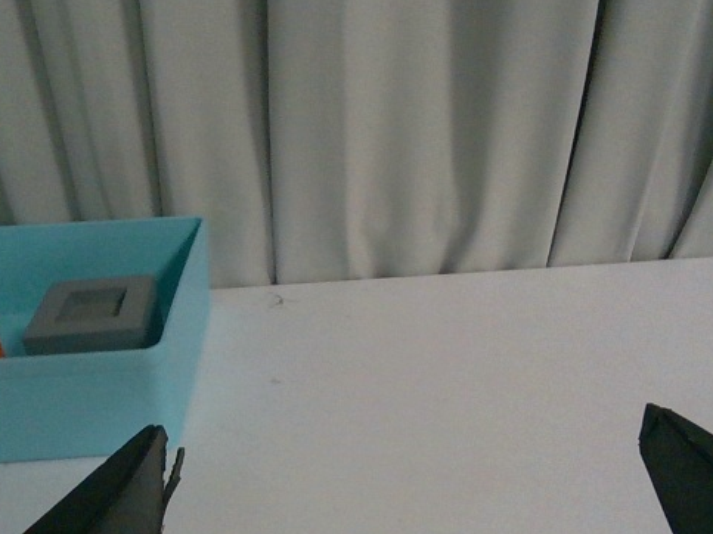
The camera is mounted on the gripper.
Q1. Which of the spot at [607, 205] and the spot at [394, 15] is at the front, depth-wise? Format: JSON
A1. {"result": "spot at [394, 15]"}

Q2. Which of the spot at [179, 254] and the spot at [275, 413] is at the front, depth-wise? Format: JSON
A2. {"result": "spot at [275, 413]"}

Q3. Which of the spot at [325, 421] and the spot at [245, 52] is at the front, depth-wise? Format: JSON
A3. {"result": "spot at [325, 421]"}

Q4. What is the depth value of the spot at [548, 469] in inches? Format: JSON
A4. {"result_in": 17.1}

